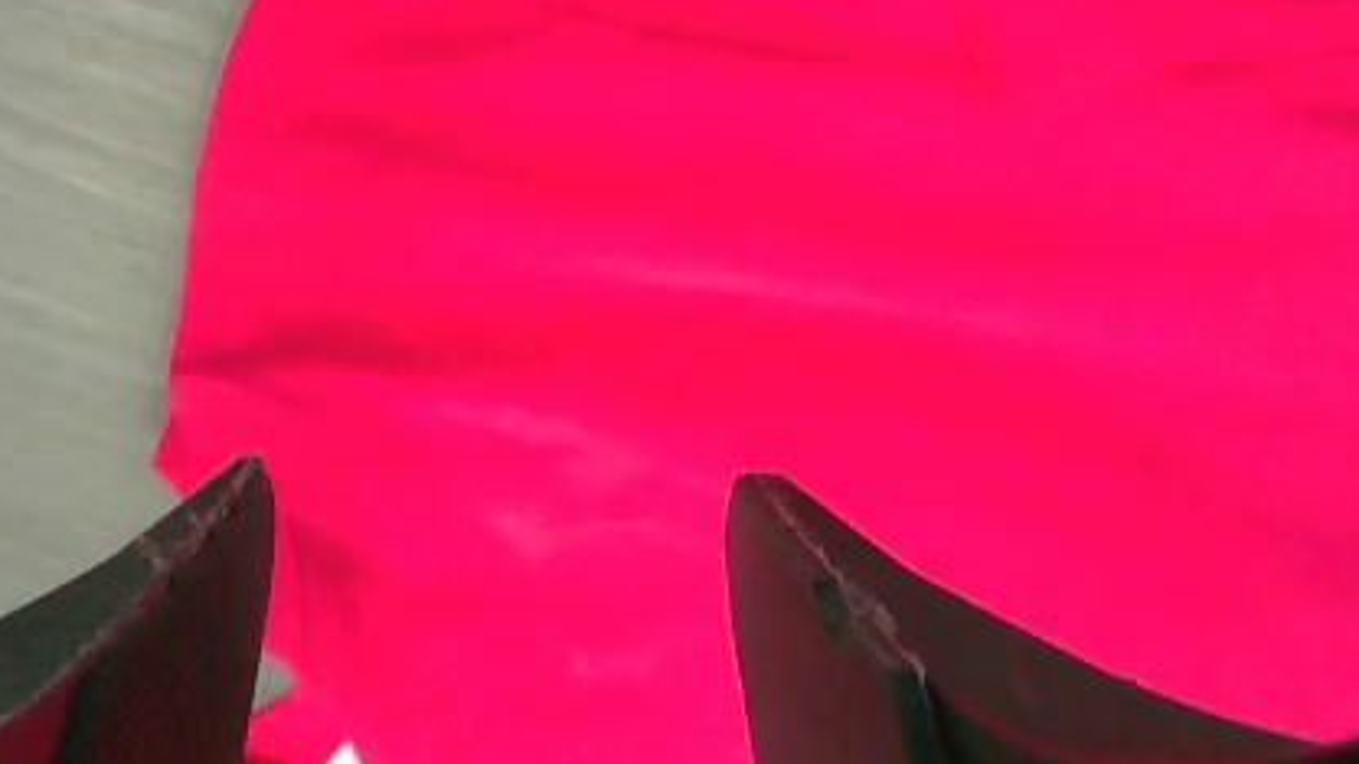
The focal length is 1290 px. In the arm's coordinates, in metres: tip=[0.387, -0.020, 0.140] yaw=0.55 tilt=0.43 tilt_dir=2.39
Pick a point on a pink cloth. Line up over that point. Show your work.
Pink cloth: at (844, 37)
Where the gripper would land: (588, 156)
Error right in the image ≈ 0.048 m
Error up in the image ≈ 0.025 m
Image right, in the arm's axes = (cos(yaw), sin(yaw)) = (cos(0.55), sin(0.55)) = (0.853, 0.523)
Image up, in the arm's axes = (-sin(yaw), cos(yaw)) = (-0.523, 0.853)
Move = error right × image right + error up × image up = 0.048 × (0.853, 0.523) + 0.025 × (-0.523, 0.853) = (0.028, 0.046) m
Goal = tip + move = (0.387, -0.020) + (0.028, 0.046) = (0.415, 0.026) m
Length of the move = √(0.028² + 0.046²) = 0.054 m
Already lined up (within 0.02 m)? 0.054 ≥ 0.02, so no
